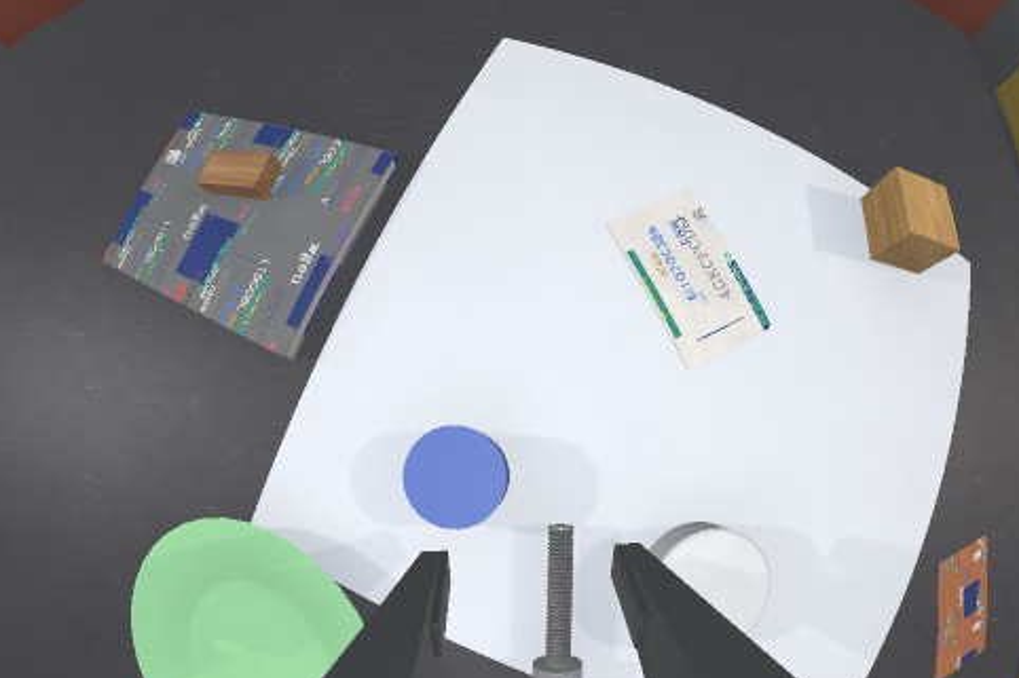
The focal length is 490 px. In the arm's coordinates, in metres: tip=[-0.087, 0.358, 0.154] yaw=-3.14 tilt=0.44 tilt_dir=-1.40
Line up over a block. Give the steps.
Block: pixel (239, 174)
Where the gripper would land: (532, 529)
Error right in the picture ≈ -0.154 m
Error up in the picture ≈ 0.189 m
Picture right, in the arm's axes = (cos(yaw), sin(yaw)) = (cos(-3.14), sin(-3.14)) = (-1.000, -0.002)
Picture up, in the arm's axes = (-sin(yaw), cos(yaw)) = (0.002, -1.000)
Move = error right × picture right + error up × picture up = -0.154 × (-1.000, -0.002) + 0.189 × (0.002, -1.000) = (0.154, -0.189) m
Target = tip + move = (-0.087, 0.358) + (0.154, -0.189) = (0.067, 0.169) m
Distance to move = √(0.154² + (-0.189)²) = 0.244 m
Lined up to begin with (within 0.02 m)? 0.244 ≥ 0.02, so no
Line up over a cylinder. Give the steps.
Cylinder: pixel (455, 476)
Where the gripper would land: (532, 529)
Error right in the picture ≈ -0.031 m
Error up in the picture ≈ 0.026 m
Picture right, in the arm's axes = (cos(yaw), sin(yaw)) = (cos(-3.14), sin(-3.14)) = (-1.000, -0.002)
Picture up, in the arm's axes = (-sin(yaw), cos(yaw)) = (0.002, -1.000)
Move = error right × picture right + error up × picture up = -0.031 × (-1.000, -0.002) + 0.026 × (0.002, -1.000) = (0.031, -0.026) m
Target = tip + move = (-0.087, 0.358) + (0.031, -0.026) = (-0.056, 0.332) m
Distance to move = √(0.031² + (-0.026)²) = 0.040 m
Lined up to begin with (within 0.02 m)? 0.040 ≥ 0.02, so no
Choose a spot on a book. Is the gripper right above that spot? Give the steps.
Book: pixel (252, 239)
Where the gripper would land: (532, 529)
Error right in the picture ≈ -0.148 m
Error up in the picture ≈ 0.153 m
Picture right, in the arm's axes = (cos(yaw), sin(yaw)) = (cos(-3.14), sin(-3.14)) = (-1.000, -0.002)
Picture up, in the arm's axes = (-sin(yaw), cos(yaw)) = (0.002, -1.000)
Move = error right × picture right + error up × picture up = -0.148 × (-1.000, -0.002) + 0.153 × (0.002, -1.000) = (0.148, -0.153) m
Target = tip + move = (-0.087, 0.358) + (0.148, -0.153) = (0.061, 0.205) m
Distance to move = √(0.148² + (-0.153)²) = 0.213 m
Lined up (within 0.02 m)? 0.213 ≥ 0.02, so no
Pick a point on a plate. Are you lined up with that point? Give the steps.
Plate: pixel (235, 641)
Where the gripper would land: (532, 529)
Error right in the picture ≈ -0.161 m
Error up in the picture ≈ -0.068 m
Picture right, in the arm's axes = (cos(yaw), sin(yaw)) = (cos(-3.14), sin(-3.14)) = (-1.000, -0.002)
Picture up, in the arm's axes = (-sin(yaw), cos(yaw)) = (0.002, -1.000)
Move = error right × picture right + error up × picture up = -0.161 × (-1.000, -0.002) + (-0.068) × (0.002, -1.000) = (0.161, 0.068) m
Target = tip + move = (-0.087, 0.358) + (0.161, 0.068) = (0.074, 0.426) m
Distance to move = √(0.161² + 0.068²) = 0.175 m
Lined up (within 0.02 m)? 0.175 ≥ 0.02, so no
